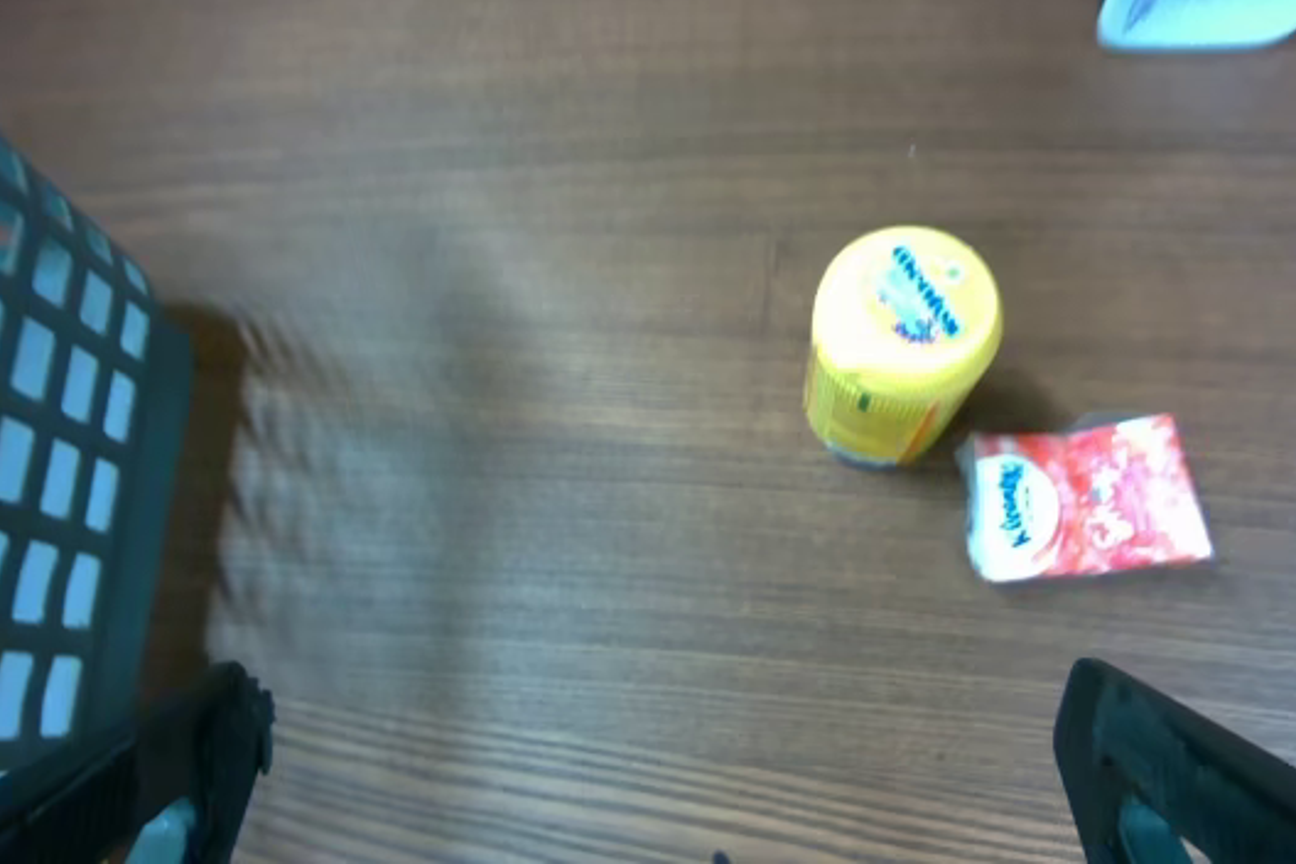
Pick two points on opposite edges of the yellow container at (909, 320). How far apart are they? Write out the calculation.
Physical size ≈ 5.4 cm
Opposite edges: (813, 337), (994, 356)
Size in the image = √((994 − 813)² + (356 − 337)²) = 182 px
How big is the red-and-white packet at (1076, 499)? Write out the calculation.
Physical size ≈ 7.4 cm
Opposite edges: (971, 511), (1193, 487)
Size in the image = √((1193 − 971)² + (511 − 487)²) = 223 px
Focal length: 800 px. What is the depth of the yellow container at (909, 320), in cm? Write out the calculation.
Distance from the camera = focal length × physical size / size in the image = 800 × 5.4 / 182 = 23.7 cm
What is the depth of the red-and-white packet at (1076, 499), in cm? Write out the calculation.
Distance from the camera = focal length × physical size / size in the image = 800 × 7.4 / 223 = 26.5 cm
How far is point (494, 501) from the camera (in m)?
0.335
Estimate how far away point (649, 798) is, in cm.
28.9
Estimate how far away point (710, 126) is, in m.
0.387
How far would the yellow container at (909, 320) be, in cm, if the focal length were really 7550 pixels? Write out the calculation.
Distance from the camera = focal length × physical size / size in the image = 7550 × 5.4 / 182 = 224.0 cm
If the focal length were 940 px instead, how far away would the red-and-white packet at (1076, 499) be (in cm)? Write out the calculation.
Distance from the camera = focal length × physical size / size in the image = 940 × 7.4 / 223 = 31.2 cm
